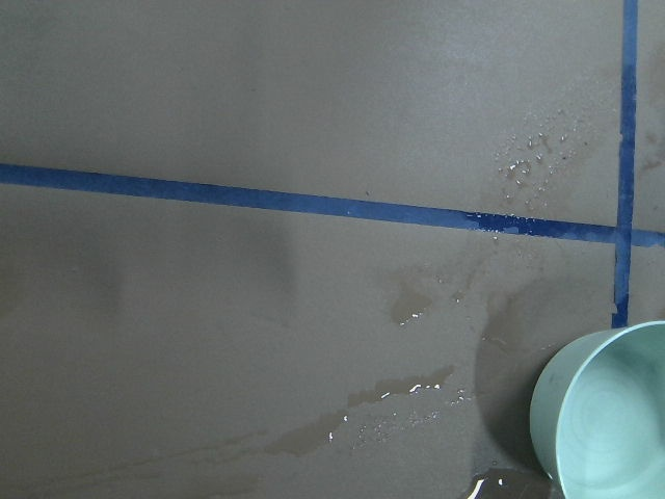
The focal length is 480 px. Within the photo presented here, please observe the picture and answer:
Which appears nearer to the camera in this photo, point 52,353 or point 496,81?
point 52,353

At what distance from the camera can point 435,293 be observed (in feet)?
0.888

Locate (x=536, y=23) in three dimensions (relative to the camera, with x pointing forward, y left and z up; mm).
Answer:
(284, -120, 135)

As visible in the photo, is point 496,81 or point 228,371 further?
point 496,81

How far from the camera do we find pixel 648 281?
0.291 m

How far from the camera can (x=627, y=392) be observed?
0.278 meters

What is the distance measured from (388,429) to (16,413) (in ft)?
0.620

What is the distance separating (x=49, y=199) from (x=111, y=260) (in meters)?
0.043

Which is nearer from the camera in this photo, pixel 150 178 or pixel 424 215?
pixel 150 178

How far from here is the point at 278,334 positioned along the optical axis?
257 mm

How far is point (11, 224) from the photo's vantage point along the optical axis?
0.783 ft

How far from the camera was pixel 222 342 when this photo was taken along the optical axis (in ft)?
0.829

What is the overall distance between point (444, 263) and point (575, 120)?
0.388 ft

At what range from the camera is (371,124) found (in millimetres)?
268

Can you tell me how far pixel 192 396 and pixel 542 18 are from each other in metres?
0.292

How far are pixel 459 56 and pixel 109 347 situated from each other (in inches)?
9.73

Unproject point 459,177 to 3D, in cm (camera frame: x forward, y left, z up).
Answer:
(27.5, -7.2, 4.3)

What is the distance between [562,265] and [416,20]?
0.164 m

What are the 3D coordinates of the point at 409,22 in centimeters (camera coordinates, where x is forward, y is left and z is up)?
(27.3, -4.3, 13.0)

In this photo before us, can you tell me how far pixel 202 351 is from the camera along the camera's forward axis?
0.251m

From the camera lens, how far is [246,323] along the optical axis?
0.255m
